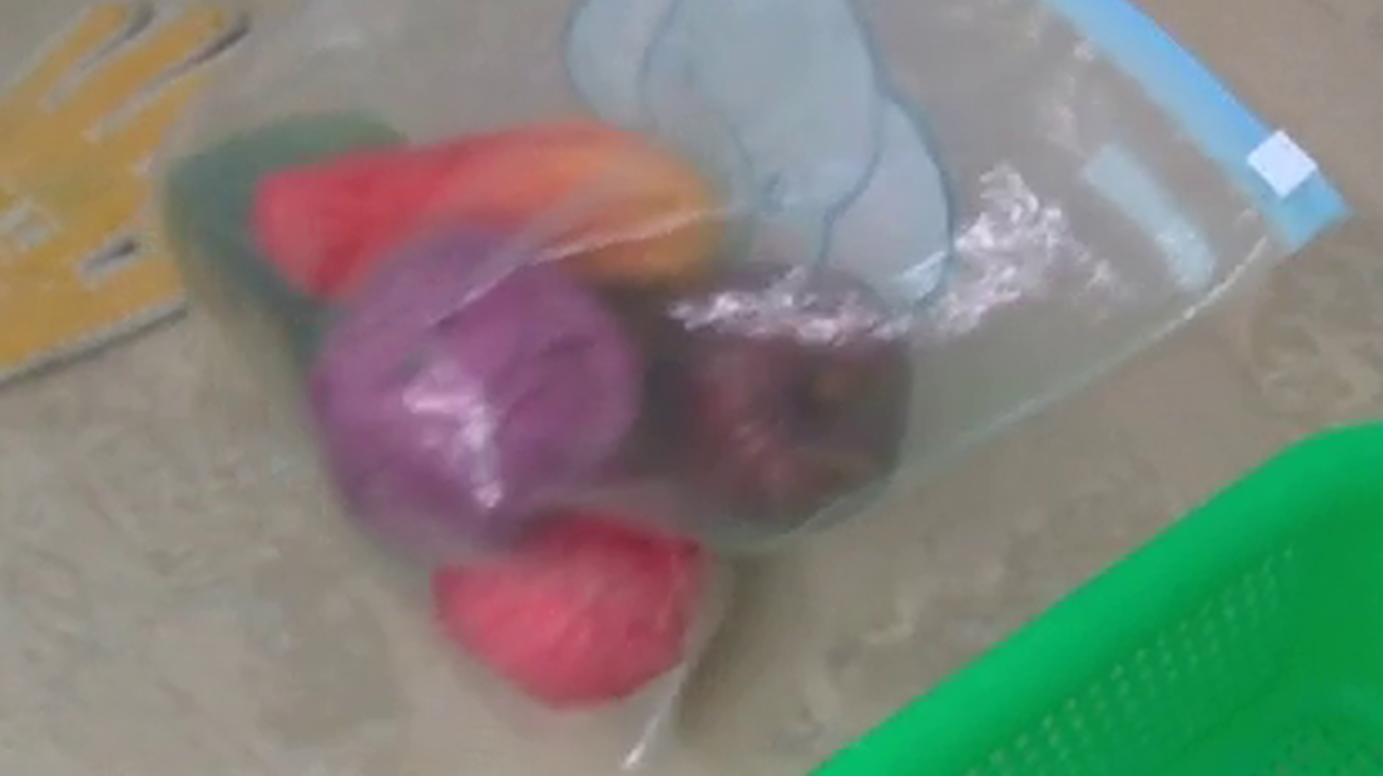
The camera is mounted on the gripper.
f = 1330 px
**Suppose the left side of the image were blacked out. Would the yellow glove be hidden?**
yes

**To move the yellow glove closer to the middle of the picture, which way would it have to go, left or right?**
right

